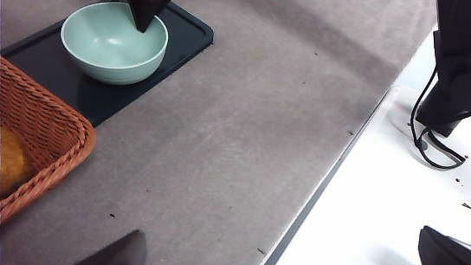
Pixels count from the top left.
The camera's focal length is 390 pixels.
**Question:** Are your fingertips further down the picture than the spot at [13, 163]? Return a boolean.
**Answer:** true

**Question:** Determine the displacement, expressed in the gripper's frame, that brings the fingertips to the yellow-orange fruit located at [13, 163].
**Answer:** left 25.0 cm, down 7.3 cm and forward 22.9 cm

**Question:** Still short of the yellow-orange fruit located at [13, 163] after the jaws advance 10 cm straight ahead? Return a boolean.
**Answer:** true

